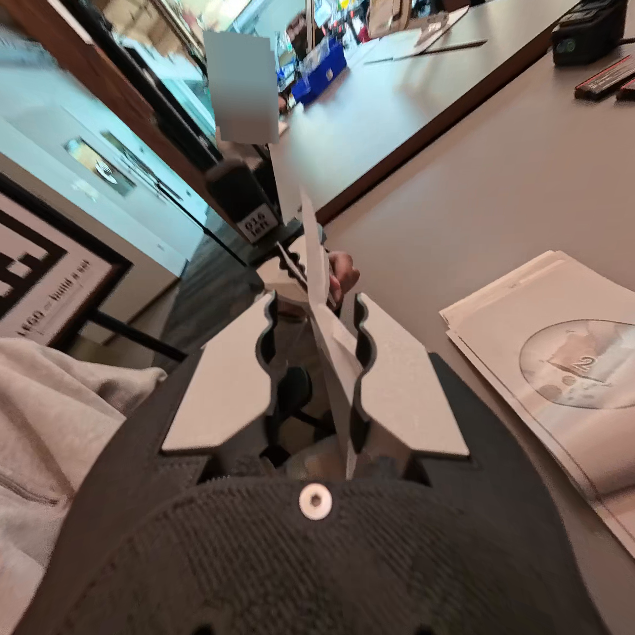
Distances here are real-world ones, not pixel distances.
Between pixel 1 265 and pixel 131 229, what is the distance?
3996 millimetres

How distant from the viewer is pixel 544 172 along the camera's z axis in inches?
13.41

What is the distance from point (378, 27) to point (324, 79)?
2.299 ft

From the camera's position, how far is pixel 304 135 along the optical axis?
114.1 centimetres

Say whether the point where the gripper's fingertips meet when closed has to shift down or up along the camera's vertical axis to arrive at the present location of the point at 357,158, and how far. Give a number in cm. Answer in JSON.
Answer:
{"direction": "up", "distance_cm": 37.7}

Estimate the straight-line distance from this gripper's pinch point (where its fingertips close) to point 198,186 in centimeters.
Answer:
177.0

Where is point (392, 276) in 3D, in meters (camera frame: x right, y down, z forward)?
(0.112, -0.062, 0.399)

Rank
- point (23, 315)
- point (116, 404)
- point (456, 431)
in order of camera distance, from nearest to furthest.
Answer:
point (456, 431) < point (116, 404) < point (23, 315)

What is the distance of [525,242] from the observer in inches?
11.97

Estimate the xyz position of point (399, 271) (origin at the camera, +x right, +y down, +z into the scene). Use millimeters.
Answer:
(122, -69, 396)

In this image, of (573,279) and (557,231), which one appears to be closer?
(573,279)

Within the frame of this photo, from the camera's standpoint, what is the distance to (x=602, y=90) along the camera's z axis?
13.56 inches

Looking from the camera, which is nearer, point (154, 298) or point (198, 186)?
point (198, 186)

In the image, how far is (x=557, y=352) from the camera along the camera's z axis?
0.22 meters

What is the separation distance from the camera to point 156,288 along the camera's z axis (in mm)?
3941

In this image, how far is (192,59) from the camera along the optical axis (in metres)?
4.74

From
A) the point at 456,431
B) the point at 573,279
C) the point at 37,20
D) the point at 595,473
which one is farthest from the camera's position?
the point at 37,20

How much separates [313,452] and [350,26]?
665.5 cm

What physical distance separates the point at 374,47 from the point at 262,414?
1.85 metres

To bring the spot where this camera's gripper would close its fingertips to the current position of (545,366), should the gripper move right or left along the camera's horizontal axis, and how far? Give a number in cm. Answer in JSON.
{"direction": "right", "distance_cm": 18.5}

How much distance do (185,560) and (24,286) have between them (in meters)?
0.60

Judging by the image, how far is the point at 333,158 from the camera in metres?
0.76

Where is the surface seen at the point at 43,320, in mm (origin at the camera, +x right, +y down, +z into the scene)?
(-456, 6, 443)

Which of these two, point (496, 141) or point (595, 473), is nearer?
point (595, 473)

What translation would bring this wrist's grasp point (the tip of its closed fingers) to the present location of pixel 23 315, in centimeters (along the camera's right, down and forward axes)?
(-46.8, 1.2, 27.2)

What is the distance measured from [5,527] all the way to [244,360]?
0.26 m

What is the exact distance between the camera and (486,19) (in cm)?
66.2
